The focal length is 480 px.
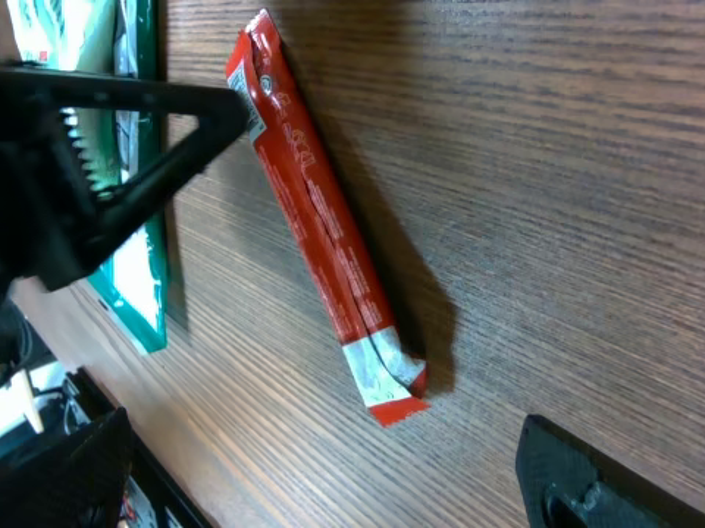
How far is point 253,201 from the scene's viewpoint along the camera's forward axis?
0.685ft

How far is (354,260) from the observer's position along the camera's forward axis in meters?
0.155

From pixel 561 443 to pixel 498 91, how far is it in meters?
0.084

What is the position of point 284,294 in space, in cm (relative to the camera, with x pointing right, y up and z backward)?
(-3.1, -1.4, -21.4)

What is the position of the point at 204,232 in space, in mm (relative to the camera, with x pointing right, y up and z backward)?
(-78, 17, -246)

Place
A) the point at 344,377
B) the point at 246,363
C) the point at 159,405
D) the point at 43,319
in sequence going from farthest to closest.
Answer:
the point at 43,319, the point at 159,405, the point at 246,363, the point at 344,377

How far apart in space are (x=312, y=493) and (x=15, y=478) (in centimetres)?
21.3

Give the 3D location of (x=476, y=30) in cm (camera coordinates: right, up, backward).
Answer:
(3.1, 5.9, -12.1)

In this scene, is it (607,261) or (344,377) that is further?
(344,377)

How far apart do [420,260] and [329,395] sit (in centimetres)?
8.9

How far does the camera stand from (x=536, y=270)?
129mm

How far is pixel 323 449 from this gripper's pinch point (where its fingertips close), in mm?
147

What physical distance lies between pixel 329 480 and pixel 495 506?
0.096 m

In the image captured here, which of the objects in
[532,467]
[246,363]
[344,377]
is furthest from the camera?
[246,363]

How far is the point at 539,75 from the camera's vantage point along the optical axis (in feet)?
0.374

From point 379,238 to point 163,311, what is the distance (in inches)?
7.18

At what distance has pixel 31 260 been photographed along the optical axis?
5.33 inches

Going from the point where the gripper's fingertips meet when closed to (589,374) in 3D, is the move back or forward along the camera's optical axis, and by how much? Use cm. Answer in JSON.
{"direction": "forward", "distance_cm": 3.4}

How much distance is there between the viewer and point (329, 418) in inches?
8.58

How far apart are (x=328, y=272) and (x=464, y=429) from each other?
0.071 metres

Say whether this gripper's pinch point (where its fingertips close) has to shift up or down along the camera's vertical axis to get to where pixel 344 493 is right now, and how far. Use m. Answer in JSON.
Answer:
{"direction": "down", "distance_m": 0.077}

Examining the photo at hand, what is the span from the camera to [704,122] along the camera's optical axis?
0.097 meters

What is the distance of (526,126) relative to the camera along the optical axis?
0.120m

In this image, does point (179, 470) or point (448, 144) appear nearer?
point (448, 144)

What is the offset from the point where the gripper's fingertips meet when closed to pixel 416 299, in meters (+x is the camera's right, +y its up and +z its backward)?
(0.027, 0.023, -0.067)

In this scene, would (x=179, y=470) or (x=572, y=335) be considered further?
(x=179, y=470)

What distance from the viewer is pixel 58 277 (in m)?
0.139
